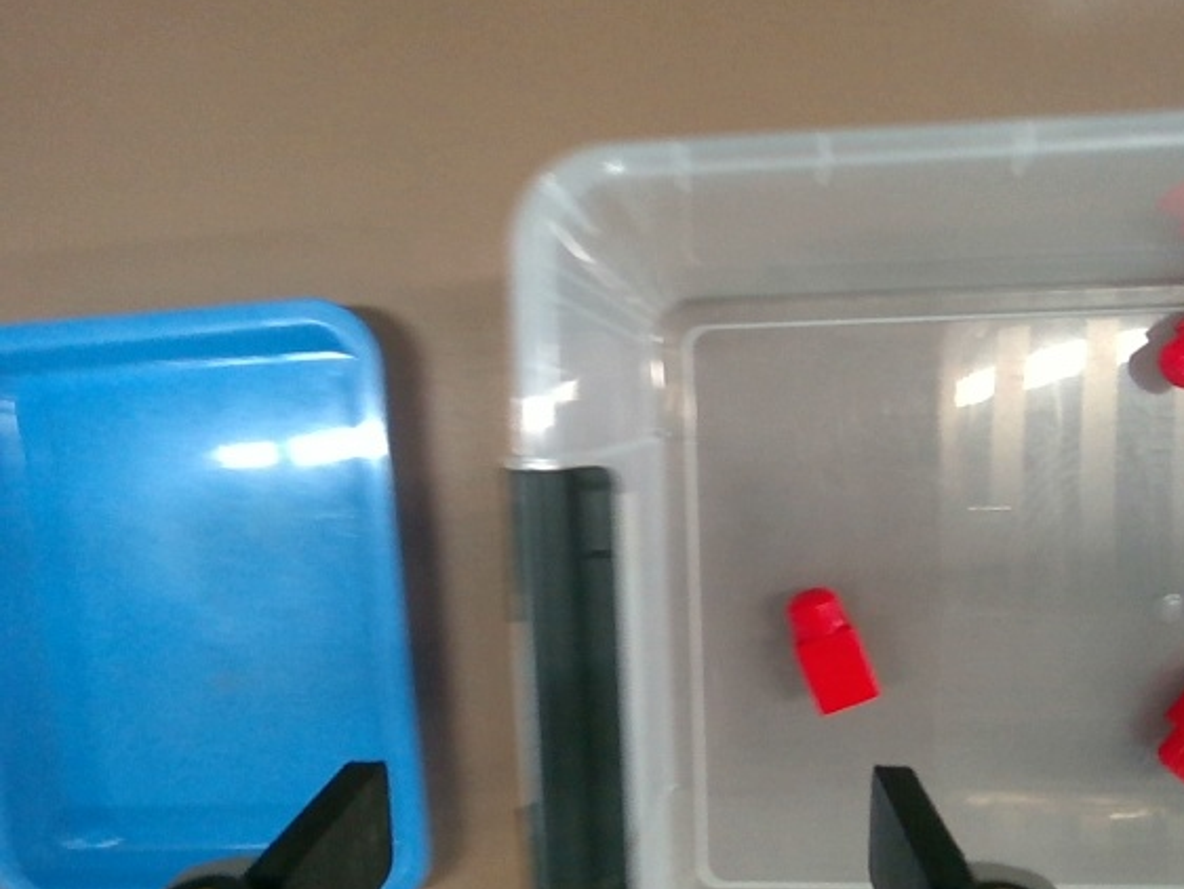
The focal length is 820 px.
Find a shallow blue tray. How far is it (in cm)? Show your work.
Location: (203, 630)
Endpoints: (204, 309), (213, 857)
Apparent span = sqrt((213 - 204)^2 + (857 - 309)^2) = 548 px
Actual span ≈ 31.8 cm
Distance from the camera = focal length * actual span / apparent span = 820 * 31.8 / 548 = 47.6 cm
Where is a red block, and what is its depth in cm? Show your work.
Location: (831, 654)
Endpoints: (804, 593), (852, 707)
Apparent span = sqrt((852 - 804)^2 + (707 - 593)^2) = 124 px
Actual span ≈ 6.1 cm
Distance from the camera = focal length * actual span / apparent span = 820 * 6.1 / 124 = 40.3 cm
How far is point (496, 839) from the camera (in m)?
0.465
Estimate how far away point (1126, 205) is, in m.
0.293
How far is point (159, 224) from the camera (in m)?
0.448
